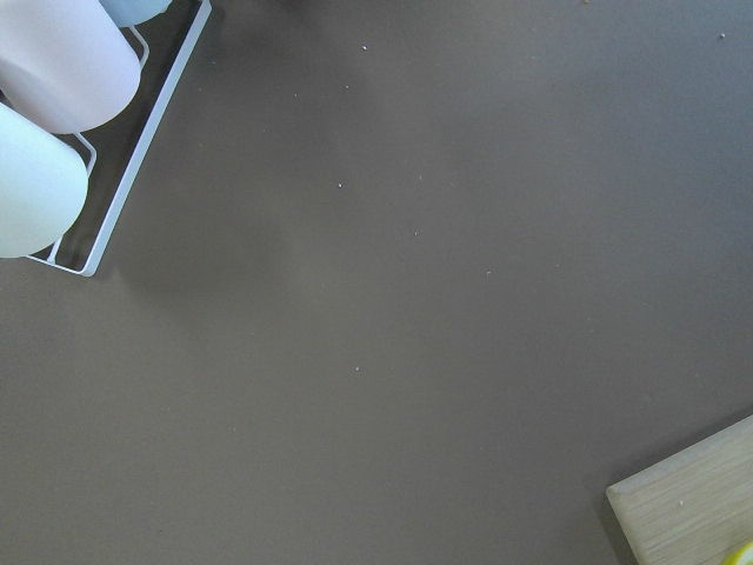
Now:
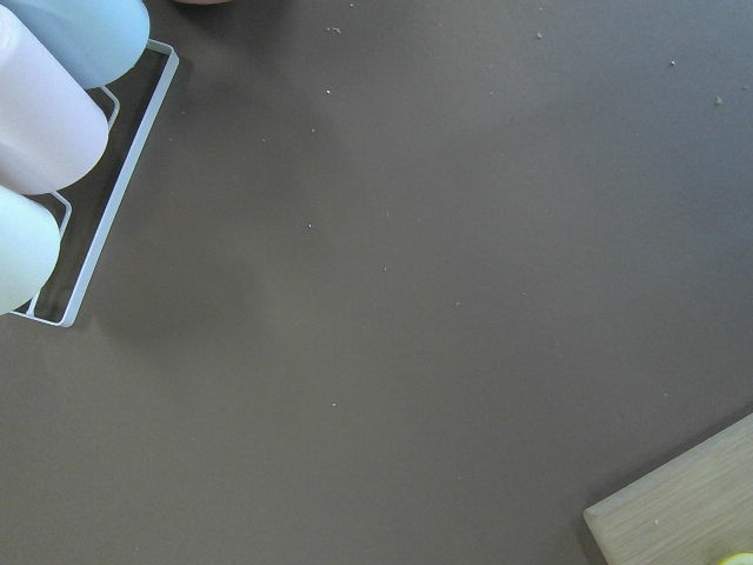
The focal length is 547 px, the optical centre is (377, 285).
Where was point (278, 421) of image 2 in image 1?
[300, 383]
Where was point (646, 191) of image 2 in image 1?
[688, 166]
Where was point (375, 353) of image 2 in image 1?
[402, 319]
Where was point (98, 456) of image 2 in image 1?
[116, 408]
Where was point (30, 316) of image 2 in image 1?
[50, 262]
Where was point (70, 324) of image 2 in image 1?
[91, 273]
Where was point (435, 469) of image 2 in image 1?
[458, 438]
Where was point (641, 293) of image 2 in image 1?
[677, 271]
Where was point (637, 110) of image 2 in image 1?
[683, 82]
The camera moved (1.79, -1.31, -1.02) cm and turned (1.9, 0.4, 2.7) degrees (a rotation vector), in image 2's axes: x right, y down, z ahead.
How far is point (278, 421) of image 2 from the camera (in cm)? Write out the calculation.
Match in image 1: (300, 383)
Lens distortion: small
Without the rotation = (300, 383) rotated by (-1.9, -0.4, -2.7) degrees = (301, 406)
Shift in x = 301 - 278 = 23 px
Pixels from centre = 301 - 377 = -76 px
Depth = (focal length × move right - pixels from centre × move ahead) / shift = (547 × 1.79 - (-76) × (-1.02)) / 23 = (979.13 - 77.52) / 23 = 901.61 / 23 = 39.2 cm
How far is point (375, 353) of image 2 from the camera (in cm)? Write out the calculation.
Match in image 1: (402, 319)
Lens distortion: small
Without the rotation = (402, 319) rotated by (-1.9, -0.4, -2.7) degrees = (400, 336)
Shift in x = 400 - 375 = 25 px
Pixels from centre = 400 - 377 = 23 px
Depth = (focal length × move right - pixels from centre × move ahead) / shift = (547 × 1.79 - 23 × (-1.02)) / 25 = (979.13 - (-23.46)) / 25 = 1002.59 / 25 = 40.1 cm
